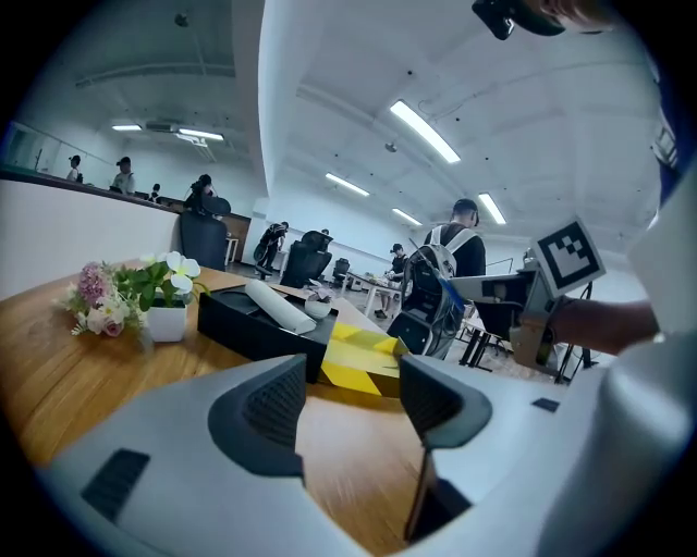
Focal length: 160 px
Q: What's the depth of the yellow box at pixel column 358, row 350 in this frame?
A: It's roughly 0.399 meters from the lens.
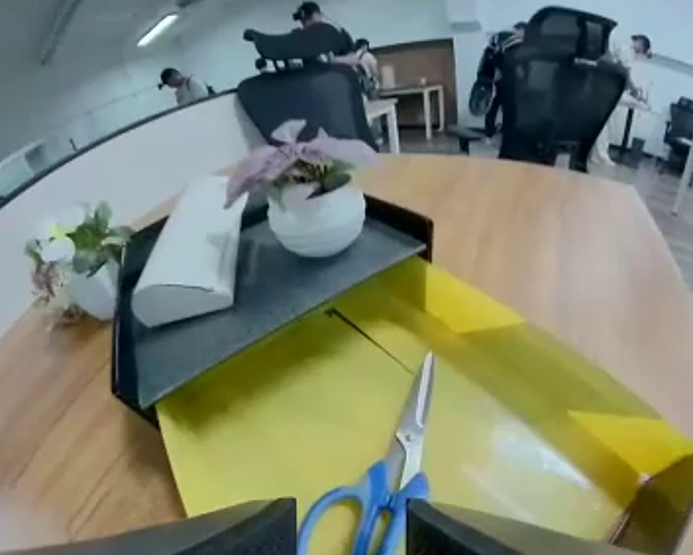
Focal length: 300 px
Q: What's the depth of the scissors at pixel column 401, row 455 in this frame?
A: It's roughly 0.132 meters from the lens.
